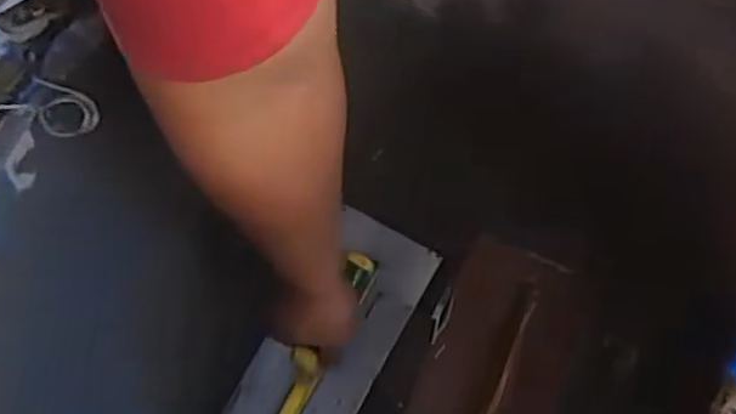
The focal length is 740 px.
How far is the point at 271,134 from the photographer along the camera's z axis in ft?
1.297

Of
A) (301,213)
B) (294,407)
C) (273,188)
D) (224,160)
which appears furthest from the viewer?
(294,407)

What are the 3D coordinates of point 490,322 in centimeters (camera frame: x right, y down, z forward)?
(12.8, 12.0, 74.9)

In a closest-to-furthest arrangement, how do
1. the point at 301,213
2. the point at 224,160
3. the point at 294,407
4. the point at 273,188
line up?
the point at 224,160 → the point at 273,188 → the point at 301,213 → the point at 294,407

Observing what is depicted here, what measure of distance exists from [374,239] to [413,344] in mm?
113

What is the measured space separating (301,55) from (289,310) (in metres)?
0.263

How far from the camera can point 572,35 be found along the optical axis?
0.642m

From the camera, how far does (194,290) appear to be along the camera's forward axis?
0.767 m

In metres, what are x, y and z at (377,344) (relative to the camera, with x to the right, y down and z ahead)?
(0.013, 0.140, 0.758)

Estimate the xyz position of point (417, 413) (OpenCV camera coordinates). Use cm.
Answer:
(5.2, 20.8, 74.1)

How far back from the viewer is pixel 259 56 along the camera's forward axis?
1.117 ft

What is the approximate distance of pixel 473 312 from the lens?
748mm

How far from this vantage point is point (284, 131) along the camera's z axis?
40.4cm

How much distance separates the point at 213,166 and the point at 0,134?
11.9 cm

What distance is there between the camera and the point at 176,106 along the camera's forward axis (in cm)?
36.7

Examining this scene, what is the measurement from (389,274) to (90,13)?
0.410m

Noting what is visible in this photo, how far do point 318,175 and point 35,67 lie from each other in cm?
15.7

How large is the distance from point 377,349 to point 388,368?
2.3cm

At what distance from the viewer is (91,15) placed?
0.434m

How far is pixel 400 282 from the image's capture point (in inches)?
30.05

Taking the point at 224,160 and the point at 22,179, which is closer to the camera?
the point at 224,160

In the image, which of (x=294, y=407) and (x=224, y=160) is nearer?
(x=224, y=160)
